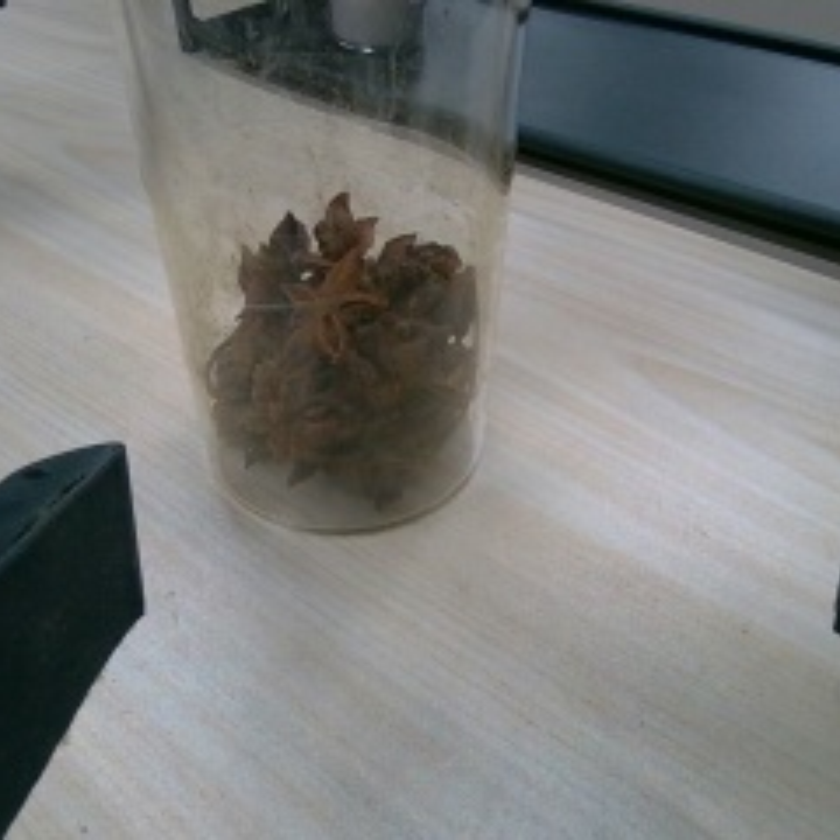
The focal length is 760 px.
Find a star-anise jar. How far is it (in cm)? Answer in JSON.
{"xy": [327, 106], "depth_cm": 10.7}
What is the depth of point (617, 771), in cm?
12.5
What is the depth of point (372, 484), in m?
0.154
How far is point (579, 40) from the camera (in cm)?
40.5
